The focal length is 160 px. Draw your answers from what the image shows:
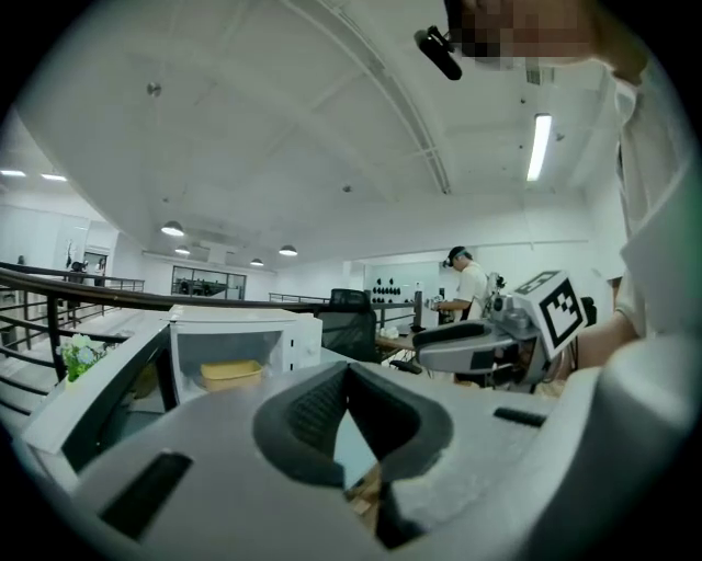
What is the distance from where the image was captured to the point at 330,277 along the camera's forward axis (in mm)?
5194

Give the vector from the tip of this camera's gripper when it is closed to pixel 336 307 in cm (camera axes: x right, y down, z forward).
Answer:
(-10.6, 13.9, 104.9)

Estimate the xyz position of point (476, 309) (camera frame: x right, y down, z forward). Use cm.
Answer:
(110.3, 25.6, 122.9)

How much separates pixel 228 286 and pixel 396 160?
6037 mm

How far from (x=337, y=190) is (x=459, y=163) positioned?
8.588ft

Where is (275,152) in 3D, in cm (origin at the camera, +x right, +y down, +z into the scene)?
(-134.9, -233.0, 242.6)

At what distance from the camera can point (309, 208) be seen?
4.33 m

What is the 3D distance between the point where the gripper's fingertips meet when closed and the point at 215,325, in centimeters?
39.0

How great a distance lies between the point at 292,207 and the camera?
4.21 m

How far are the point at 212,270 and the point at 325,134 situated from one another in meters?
5.33

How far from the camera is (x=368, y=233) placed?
4.19m

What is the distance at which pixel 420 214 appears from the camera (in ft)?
11.29

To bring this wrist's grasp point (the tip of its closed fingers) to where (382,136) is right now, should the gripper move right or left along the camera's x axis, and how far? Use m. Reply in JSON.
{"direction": "right", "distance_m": 0.502}

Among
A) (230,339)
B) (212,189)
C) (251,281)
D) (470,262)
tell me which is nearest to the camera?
(230,339)

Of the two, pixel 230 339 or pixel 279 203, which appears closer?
pixel 230 339

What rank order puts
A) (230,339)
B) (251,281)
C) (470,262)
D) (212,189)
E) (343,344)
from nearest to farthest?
1. (230,339)
2. (343,344)
3. (470,262)
4. (212,189)
5. (251,281)

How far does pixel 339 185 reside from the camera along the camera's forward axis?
345.6cm

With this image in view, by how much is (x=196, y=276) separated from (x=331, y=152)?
556.3 centimetres

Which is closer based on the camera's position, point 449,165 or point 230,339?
point 230,339

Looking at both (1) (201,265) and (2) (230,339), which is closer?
(2) (230,339)

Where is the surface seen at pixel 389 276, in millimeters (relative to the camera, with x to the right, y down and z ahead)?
(1304, -120, 5318)

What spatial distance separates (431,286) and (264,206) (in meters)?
5.26

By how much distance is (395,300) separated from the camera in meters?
5.16

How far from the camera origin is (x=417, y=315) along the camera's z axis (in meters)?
3.17

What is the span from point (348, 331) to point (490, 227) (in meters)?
3.42

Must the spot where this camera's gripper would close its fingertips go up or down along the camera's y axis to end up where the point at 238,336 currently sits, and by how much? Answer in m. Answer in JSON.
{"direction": "down", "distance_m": 0.161}

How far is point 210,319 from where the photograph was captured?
0.32 m
